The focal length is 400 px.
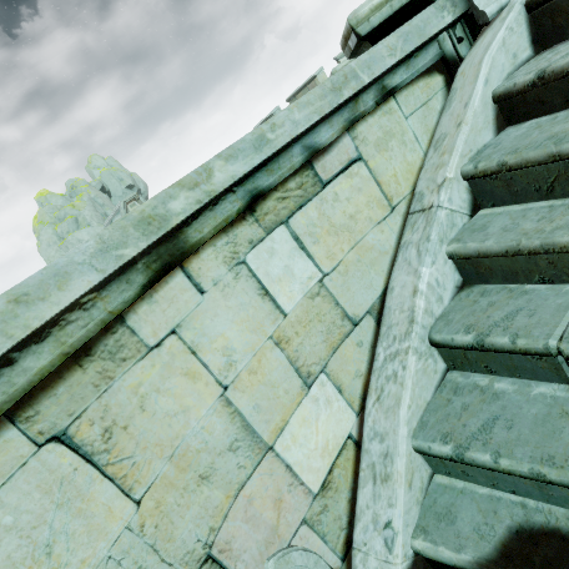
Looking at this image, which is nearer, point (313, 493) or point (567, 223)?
point (567, 223)

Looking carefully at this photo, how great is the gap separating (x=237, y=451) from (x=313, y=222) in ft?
4.36

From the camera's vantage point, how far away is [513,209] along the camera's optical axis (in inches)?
85.0

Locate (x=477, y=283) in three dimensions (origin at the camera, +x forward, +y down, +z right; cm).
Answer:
(228, 0, 112)

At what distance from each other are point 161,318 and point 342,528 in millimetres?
1549

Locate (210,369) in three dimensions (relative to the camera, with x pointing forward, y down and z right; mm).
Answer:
(1895, 404, -348)

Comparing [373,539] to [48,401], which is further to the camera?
[373,539]

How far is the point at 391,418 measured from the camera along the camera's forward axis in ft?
6.83

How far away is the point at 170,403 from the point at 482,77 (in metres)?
2.46

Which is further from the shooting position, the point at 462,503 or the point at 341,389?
the point at 341,389

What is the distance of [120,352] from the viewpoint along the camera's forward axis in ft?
5.48

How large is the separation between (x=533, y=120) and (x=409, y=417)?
5.88ft

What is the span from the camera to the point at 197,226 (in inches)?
76.4

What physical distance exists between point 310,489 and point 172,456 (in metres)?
0.83

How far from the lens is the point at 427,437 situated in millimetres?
1971

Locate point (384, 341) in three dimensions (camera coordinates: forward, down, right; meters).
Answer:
(2.30, 0.33, 0.59)

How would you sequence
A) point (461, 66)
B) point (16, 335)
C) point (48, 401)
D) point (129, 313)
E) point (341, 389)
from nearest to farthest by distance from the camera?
point (16, 335) < point (48, 401) < point (129, 313) < point (341, 389) < point (461, 66)

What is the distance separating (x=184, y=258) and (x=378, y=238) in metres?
1.37

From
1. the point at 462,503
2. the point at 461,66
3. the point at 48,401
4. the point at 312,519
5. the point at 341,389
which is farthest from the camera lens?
the point at 461,66

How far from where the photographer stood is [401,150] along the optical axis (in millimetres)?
2669

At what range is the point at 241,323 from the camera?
2045 mm

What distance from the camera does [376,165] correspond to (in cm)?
261

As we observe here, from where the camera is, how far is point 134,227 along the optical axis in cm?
167
